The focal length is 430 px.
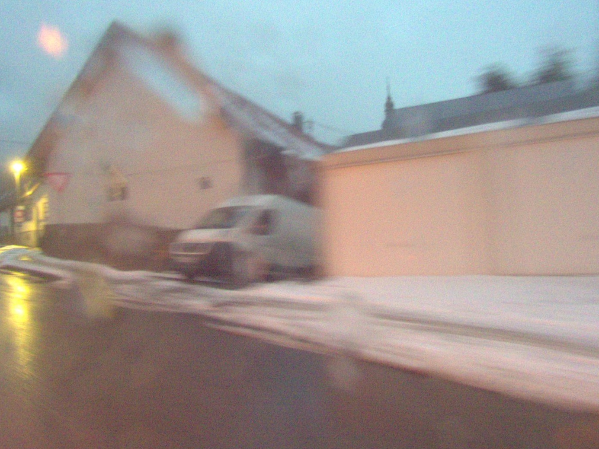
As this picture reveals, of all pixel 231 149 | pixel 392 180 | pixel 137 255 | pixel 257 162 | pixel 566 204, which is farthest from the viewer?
pixel 257 162

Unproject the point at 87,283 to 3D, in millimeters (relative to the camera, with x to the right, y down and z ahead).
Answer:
(-4792, 1300, 9516)

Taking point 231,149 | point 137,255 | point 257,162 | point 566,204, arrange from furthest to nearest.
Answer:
point 257,162 → point 231,149 → point 137,255 → point 566,204

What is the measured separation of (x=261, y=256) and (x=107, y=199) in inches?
388

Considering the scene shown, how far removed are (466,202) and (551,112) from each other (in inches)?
74.2

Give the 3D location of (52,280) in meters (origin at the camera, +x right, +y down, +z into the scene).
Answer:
(-6.08, 1.33, 10.33)

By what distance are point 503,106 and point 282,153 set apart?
32.1 feet

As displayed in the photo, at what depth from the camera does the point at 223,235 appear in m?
9.93

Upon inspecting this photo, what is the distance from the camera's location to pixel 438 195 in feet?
25.3

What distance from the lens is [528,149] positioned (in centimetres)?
716

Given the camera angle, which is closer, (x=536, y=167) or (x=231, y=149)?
(x=536, y=167)

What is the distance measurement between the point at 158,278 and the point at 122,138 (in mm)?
9147

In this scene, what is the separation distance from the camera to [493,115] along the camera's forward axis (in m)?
7.38

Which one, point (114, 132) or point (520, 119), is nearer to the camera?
point (520, 119)

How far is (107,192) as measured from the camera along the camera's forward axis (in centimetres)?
1743

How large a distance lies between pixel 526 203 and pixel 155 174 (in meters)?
13.0

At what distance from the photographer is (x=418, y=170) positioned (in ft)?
25.8

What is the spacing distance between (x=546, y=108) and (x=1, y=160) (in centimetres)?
1490

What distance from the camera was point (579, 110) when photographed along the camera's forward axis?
6980 mm

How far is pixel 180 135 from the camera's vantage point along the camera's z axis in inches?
629

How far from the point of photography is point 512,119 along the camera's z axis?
24.1 ft

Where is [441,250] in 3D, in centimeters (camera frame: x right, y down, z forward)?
(246, 43, 766)

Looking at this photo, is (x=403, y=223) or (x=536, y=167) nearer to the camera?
(x=536, y=167)
